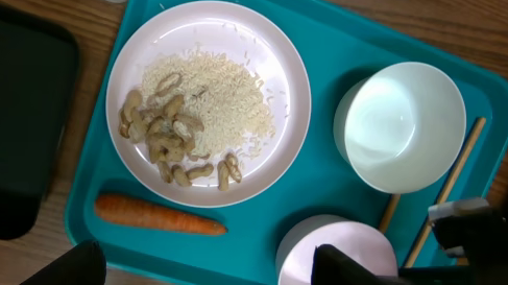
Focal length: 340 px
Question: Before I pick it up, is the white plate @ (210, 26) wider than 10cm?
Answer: Yes.

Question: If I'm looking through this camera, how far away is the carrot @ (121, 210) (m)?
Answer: 0.306m.

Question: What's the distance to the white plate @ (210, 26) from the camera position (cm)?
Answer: 30.8cm.

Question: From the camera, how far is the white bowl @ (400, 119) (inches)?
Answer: 13.7in.

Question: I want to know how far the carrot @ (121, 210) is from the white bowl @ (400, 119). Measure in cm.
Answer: 29.1cm.

